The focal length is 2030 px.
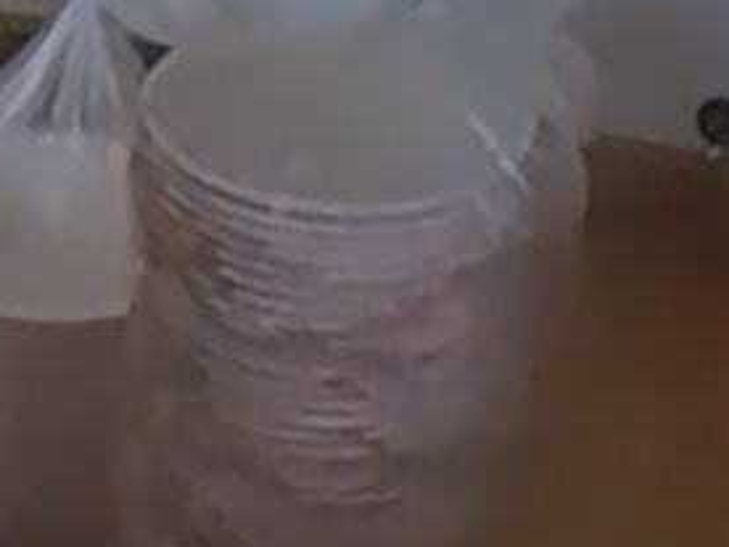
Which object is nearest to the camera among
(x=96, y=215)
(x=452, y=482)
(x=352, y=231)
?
(x=352, y=231)

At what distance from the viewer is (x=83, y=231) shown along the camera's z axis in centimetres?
100.1

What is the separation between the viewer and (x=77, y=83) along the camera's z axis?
104.0 centimetres

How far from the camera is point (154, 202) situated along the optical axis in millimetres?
821

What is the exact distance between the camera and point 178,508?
34.36 inches

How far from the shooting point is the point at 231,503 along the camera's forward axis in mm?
861

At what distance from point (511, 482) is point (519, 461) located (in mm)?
14

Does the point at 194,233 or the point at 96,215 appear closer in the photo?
the point at 194,233

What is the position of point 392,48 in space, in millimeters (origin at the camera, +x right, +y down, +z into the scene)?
(12, -95, 853)

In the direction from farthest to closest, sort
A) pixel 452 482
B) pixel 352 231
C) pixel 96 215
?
pixel 96 215
pixel 452 482
pixel 352 231

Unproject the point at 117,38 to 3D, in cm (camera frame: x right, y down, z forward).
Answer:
(-12.6, -12.0, 103.0)

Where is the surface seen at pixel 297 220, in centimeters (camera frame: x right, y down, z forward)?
(-2.6, -2.0, 78.5)

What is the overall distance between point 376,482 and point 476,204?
0.444ft

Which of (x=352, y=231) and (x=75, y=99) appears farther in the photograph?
(x=75, y=99)

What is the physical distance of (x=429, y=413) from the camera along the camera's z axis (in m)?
0.830

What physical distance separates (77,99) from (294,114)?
0.230 meters

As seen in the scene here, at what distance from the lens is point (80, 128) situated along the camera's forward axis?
103.3 centimetres

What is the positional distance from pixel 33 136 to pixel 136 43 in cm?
8.2

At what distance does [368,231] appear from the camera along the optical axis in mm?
778

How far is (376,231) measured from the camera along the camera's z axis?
2.554 feet

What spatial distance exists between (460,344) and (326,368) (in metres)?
0.055

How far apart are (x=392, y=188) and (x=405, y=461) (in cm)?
12.9
